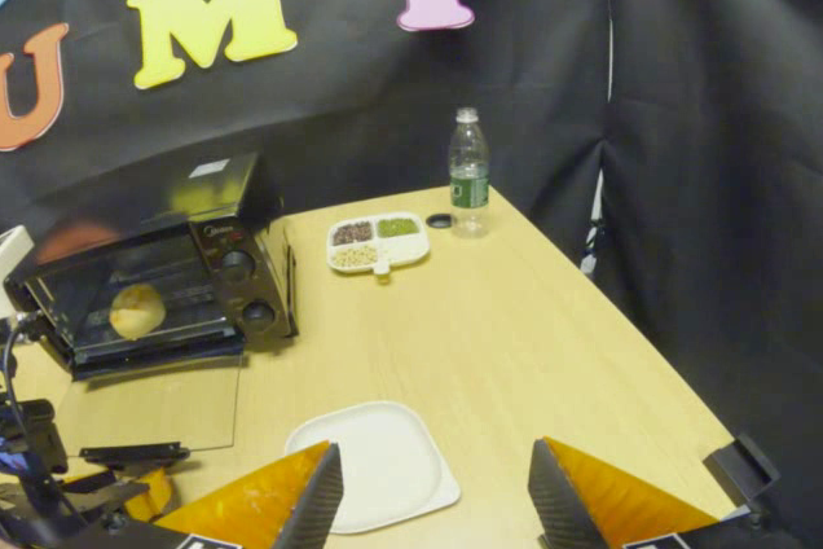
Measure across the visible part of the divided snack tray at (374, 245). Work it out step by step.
Physical size ≈ 15.8 cm
Edges: (327, 253), (428, 236)
Size in the image = sqrt((428 - 327)^2 + (253 - 236)^2) = 102 px
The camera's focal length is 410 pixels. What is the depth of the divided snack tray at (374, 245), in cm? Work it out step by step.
Depth = focal length * physical size / size in the image = 410 * 15.8 / 102 = 63.5 cm
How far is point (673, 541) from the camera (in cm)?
6.4
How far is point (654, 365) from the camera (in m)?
0.415
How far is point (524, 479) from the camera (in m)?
0.326
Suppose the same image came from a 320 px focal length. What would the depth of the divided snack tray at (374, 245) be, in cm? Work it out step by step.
Depth = focal length * physical size / size in the image = 320 * 15.8 / 102 = 49.6 cm
